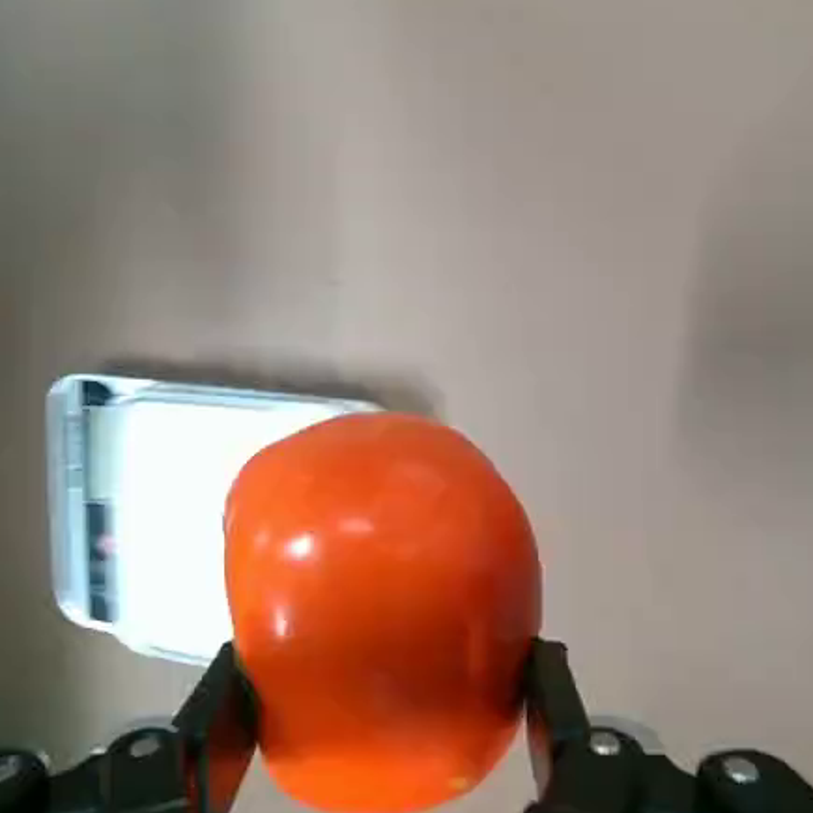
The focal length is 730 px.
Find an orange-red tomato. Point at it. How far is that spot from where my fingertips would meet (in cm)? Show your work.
Where the fingertips would meet: at (396, 668), depth ≈ 15.6 cm
Orange-red tomato: at (385, 574), depth ≈ 13.2 cm
Ahead = object depth − fingertip depth = 13.2 − 15.6 = -2.4 cm
Right of the fingertips ≈ -0.1 cm
Down from the fingertips ≈ -2.5 cm
Straight-line distance = √(ahead² + right² + down²) = √((-2.4)² + (-0.1)² + (-2.5)²) = 3.5 cm
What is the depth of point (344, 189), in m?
0.346
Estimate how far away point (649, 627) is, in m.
0.334
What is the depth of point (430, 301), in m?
0.341
